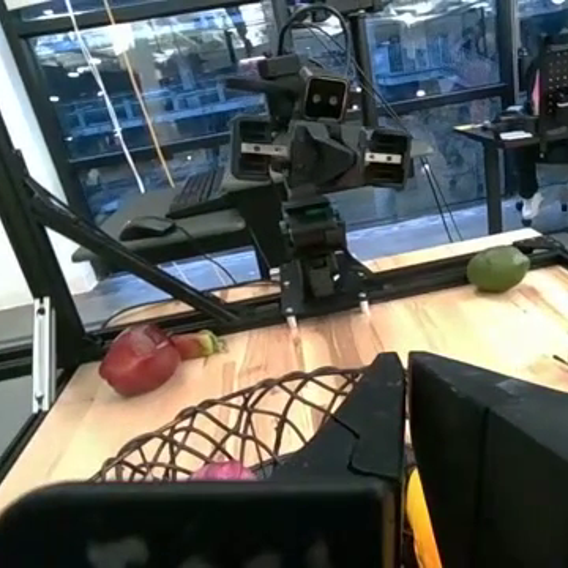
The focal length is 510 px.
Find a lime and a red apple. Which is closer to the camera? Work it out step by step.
Lime: pixel (499, 265), depth ≈ 70.0 cm
Red apple: pixel (142, 360), depth ≈ 58.6 cm
Depths: 58.6 < 70.0
Closer to the camera: red apple
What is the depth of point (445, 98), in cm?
351.3
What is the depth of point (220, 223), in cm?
107.9
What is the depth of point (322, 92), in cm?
54.2
